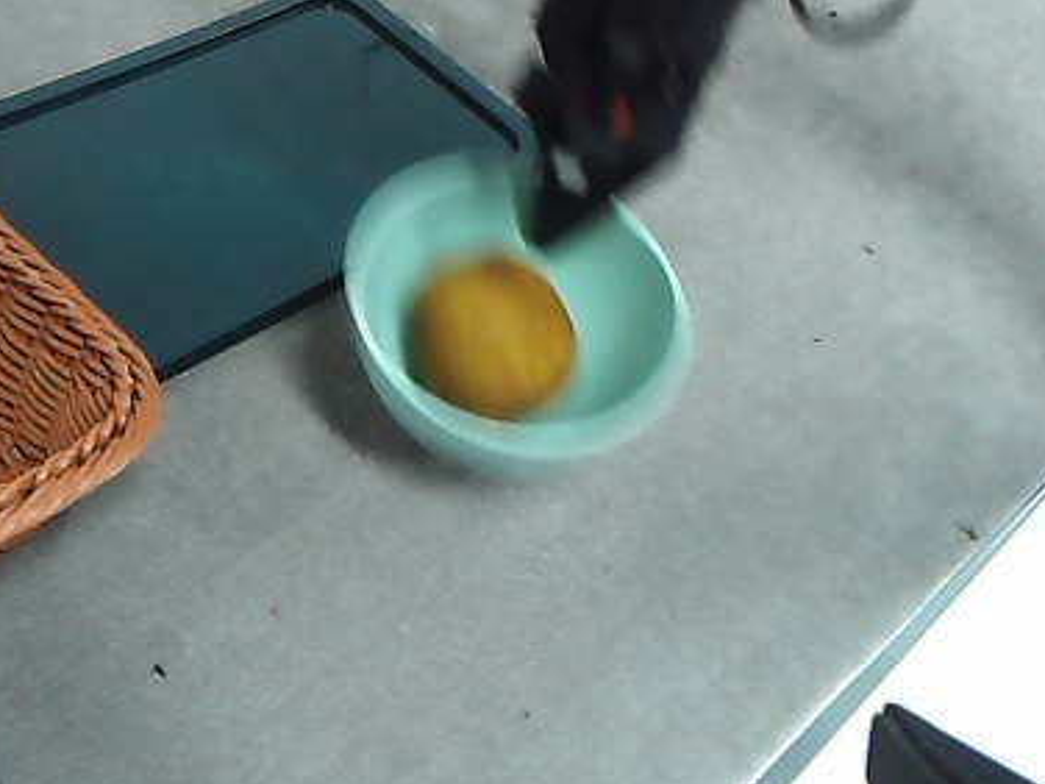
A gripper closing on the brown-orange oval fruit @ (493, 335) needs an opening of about 6.1 cm.
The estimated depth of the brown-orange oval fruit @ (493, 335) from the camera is 45.7 cm.
